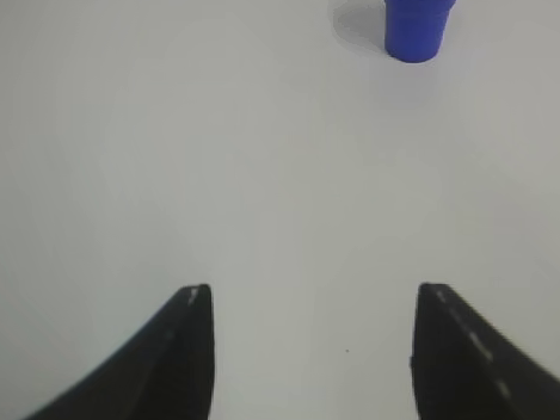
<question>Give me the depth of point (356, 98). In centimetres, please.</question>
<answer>46.2 cm.</answer>
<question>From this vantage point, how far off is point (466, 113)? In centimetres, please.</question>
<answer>44.4 cm.</answer>
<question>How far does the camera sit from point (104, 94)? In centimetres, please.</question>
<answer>48.2 cm.</answer>
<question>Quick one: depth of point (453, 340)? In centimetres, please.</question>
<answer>9.5 cm.</answer>
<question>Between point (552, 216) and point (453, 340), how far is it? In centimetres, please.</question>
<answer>32.5 cm.</answer>
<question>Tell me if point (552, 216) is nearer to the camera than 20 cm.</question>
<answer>No.</answer>
